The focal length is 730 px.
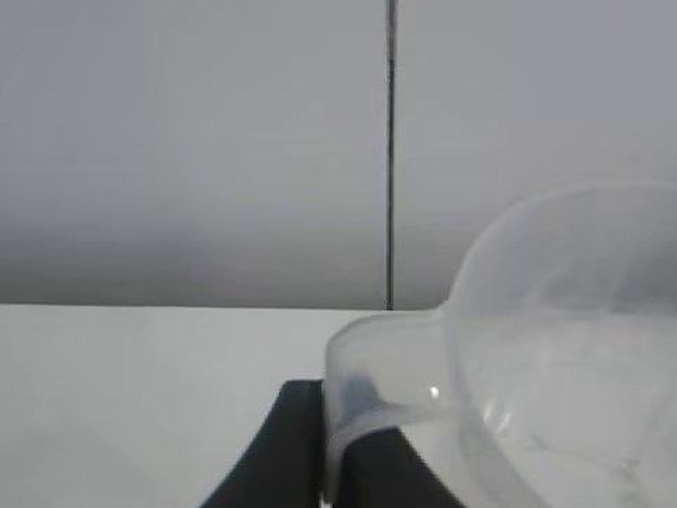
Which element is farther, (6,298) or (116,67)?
(6,298)

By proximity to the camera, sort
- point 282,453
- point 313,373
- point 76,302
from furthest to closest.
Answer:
1. point 76,302
2. point 313,373
3. point 282,453

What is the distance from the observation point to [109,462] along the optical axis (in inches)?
16.48

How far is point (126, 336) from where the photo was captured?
1.646 feet

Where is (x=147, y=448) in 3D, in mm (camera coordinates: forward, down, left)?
(426, 113, 112)

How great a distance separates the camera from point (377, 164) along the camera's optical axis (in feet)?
1.679

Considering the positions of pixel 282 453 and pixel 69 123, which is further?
pixel 69 123

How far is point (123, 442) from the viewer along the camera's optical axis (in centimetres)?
43.0

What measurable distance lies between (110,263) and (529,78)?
349 mm

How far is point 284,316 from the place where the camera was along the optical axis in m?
0.509

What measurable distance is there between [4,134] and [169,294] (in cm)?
17.3

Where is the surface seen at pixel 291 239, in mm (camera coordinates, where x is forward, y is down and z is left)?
(556, -11, 36)

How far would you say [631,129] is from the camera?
1.584ft

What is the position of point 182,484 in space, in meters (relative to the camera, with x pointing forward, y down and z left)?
(0.404, 0.128, 0.086)

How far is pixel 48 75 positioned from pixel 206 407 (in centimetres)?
24.5

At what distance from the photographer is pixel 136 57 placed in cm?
47.8

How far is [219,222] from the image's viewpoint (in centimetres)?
55.3

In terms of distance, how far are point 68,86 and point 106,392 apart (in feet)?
0.678

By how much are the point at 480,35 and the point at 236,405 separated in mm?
273

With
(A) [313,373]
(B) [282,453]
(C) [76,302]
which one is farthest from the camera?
(C) [76,302]

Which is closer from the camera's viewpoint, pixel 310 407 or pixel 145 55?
pixel 310 407

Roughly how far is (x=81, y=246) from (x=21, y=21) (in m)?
0.179

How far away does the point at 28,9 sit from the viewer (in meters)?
0.463
